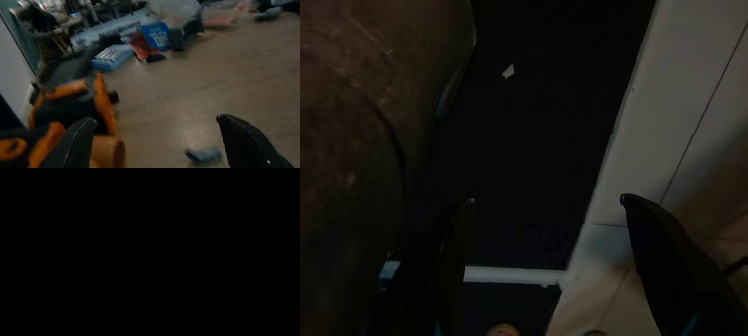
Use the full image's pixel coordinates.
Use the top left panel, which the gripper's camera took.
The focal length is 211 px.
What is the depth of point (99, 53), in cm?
49.8
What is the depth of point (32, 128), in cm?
21.6
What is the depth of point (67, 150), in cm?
7.7
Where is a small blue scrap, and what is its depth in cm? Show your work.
Location: (203, 155)
Opposite edges: (187, 156), (222, 155)
Span in pixels = √((222 − 187)² + (156 − 155)²) = 35 px
True span ≈ 3.6 cm
Distance = focal length × true span / span in pixels = 211 × 3.6 / 35 = 21.7 cm
